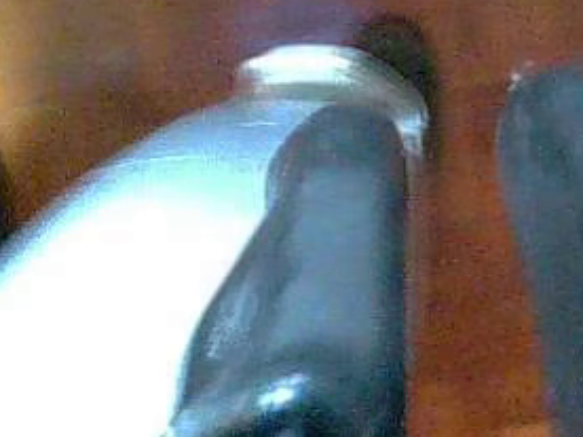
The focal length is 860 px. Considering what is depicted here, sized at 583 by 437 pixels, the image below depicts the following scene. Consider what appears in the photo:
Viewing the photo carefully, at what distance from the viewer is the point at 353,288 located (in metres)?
0.065

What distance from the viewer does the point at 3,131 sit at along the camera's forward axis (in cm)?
70.4

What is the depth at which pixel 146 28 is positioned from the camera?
25.91 inches

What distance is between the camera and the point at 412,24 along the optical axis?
2.009 feet

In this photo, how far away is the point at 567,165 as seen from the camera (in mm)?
73

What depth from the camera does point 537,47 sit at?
61.1 cm

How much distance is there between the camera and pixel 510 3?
0.606 meters

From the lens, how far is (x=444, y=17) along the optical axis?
2.020 ft

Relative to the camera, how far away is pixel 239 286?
0.222ft
